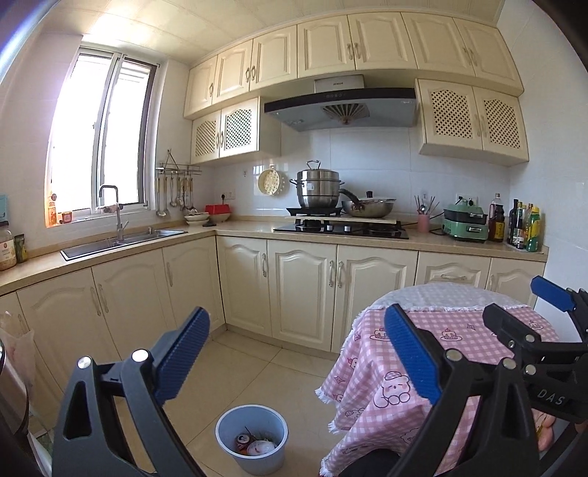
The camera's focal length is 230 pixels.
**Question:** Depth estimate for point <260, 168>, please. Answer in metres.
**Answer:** About 1.88 metres from the camera.

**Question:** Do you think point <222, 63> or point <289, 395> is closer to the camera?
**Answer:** That's point <289, 395>.

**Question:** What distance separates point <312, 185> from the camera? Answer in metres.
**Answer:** Depth: 1.36 metres.

